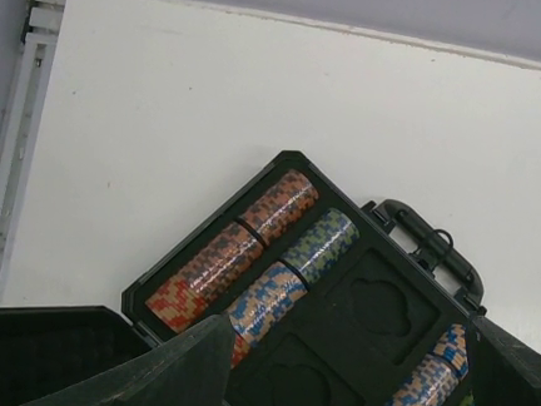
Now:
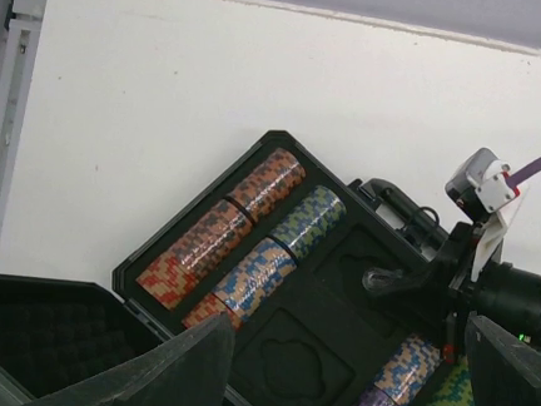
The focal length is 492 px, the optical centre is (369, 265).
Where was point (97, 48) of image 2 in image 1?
[111, 62]
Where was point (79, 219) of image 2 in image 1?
[90, 237]
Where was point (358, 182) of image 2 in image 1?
[372, 204]
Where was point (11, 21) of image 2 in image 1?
[28, 35]
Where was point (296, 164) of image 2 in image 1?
[308, 186]
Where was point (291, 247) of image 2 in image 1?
[301, 271]
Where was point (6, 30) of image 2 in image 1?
[23, 44]
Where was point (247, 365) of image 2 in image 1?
[255, 390]
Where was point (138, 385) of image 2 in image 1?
on the gripper
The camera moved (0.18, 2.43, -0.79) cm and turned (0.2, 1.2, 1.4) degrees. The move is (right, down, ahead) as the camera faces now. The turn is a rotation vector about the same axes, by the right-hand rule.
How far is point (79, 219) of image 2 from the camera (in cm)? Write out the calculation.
In image 1: (90, 237)
Lens distortion: small
With the camera's turn undone = (90, 237) rotated by (-0.2, -1.2, -1.4) degrees = (76, 245)
Shift in y = 245 - 219 = 26 px
Pixels from centre = 245 - 265 = -20 px
Depth = (focal length * move down - pixels from centre * move ahead) / shift = (492 * 2.43 - (-20) * (-0.79)) / 26 = (1195.56 - 15.8) / 26 = 1179.76 / 26 = 45.4 cm
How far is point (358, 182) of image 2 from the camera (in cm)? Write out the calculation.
In image 1: (372, 204)
Lens distortion: small
With the camera's turn undone = (372, 204) rotated by (-0.2, -1.2, -1.4) degrees = (360, 206)
Shift in y = 206 - 182 = 24 px
Pixels from centre = 206 - 265 = -59 px
Depth = (focal length * move down - pixels from centre * move ahead) / shift = (492 * 2.43 - (-59) * (-0.79)) / 24 = (1195.56 - 46.61) / 24 = 1148.95 / 24 = 47.9 cm
